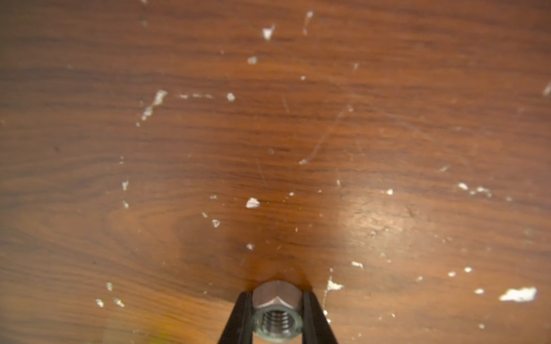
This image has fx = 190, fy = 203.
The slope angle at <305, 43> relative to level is 0°.
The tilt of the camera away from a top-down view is 18°.
